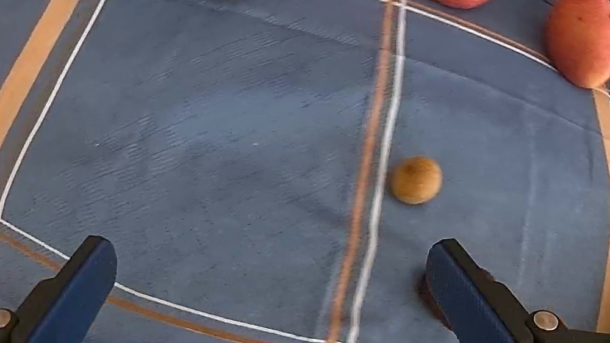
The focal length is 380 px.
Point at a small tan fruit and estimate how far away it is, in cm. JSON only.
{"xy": [415, 180], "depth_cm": 17.8}
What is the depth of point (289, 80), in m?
0.212
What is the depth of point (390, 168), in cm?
19.4
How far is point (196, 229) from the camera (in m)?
0.176
